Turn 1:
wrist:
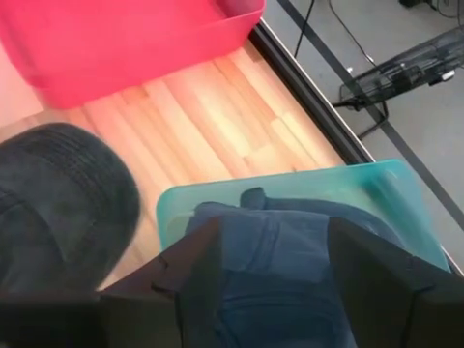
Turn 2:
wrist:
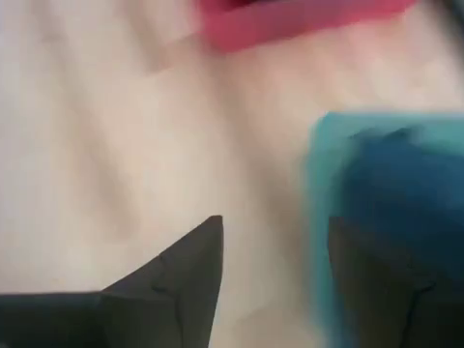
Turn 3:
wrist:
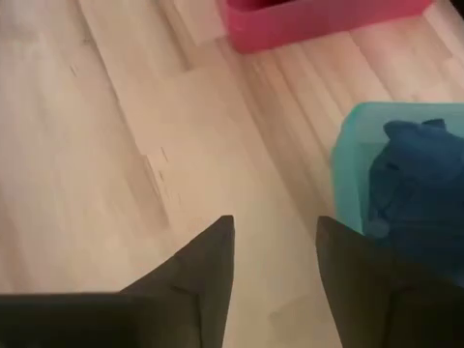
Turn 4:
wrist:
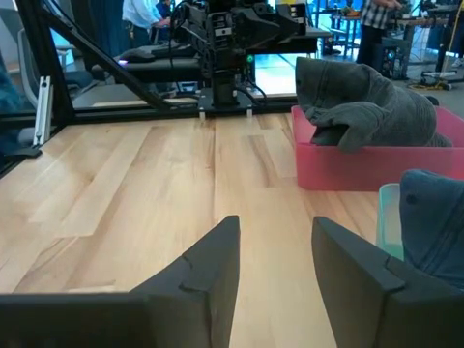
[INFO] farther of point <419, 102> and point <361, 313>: point <419, 102>
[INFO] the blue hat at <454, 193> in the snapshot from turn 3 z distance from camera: 20 cm
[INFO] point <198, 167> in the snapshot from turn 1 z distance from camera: 33 cm
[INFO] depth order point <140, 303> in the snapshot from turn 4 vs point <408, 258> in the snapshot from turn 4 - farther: point <408, 258> in the snapshot from turn 4
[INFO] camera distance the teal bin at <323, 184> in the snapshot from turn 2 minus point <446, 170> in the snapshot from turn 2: 5 cm
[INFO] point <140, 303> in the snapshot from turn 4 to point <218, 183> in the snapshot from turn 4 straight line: 42 cm
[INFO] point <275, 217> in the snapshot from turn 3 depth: 28 cm
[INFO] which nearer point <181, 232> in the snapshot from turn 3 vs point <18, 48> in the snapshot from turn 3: point <181, 232> in the snapshot from turn 3
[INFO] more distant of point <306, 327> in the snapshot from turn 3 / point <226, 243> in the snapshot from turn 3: point <306, 327> in the snapshot from turn 3
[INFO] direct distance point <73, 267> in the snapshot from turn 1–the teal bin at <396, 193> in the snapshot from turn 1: 30 cm
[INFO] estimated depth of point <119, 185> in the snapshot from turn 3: 29 cm
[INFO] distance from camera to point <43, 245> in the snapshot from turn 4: 35 cm
